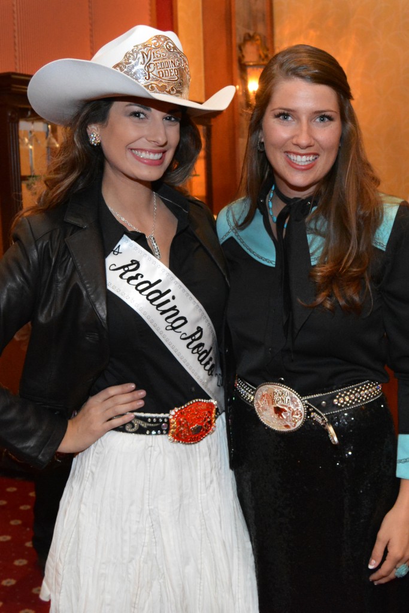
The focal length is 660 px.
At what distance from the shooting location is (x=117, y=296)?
1.42 m

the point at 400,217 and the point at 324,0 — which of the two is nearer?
the point at 400,217

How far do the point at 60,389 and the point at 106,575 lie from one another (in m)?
0.40

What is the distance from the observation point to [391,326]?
1.37 m

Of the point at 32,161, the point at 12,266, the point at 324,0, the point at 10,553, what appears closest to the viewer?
the point at 12,266

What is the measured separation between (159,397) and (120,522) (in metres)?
0.27

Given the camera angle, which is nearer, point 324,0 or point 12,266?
point 12,266

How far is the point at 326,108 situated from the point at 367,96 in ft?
13.5

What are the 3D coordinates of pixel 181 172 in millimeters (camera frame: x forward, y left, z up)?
(1750, 61, 357)

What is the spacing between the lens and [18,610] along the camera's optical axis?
2.37 metres

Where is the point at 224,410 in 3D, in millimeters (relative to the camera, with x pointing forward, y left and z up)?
(1542, -48, -244)

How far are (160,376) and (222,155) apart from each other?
3897 mm

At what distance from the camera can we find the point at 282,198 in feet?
4.93

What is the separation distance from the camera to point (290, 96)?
138 cm

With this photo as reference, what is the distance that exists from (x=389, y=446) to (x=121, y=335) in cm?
62

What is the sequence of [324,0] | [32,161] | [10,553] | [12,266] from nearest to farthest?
[12,266]
[10,553]
[32,161]
[324,0]

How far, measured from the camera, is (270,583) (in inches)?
55.8

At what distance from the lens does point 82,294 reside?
4.42 ft

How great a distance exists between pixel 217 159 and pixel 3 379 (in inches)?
102

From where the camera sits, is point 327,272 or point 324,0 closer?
point 327,272

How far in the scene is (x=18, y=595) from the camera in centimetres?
246

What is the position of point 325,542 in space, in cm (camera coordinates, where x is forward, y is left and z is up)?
(136, -25, -49)

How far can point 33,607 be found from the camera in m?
2.38
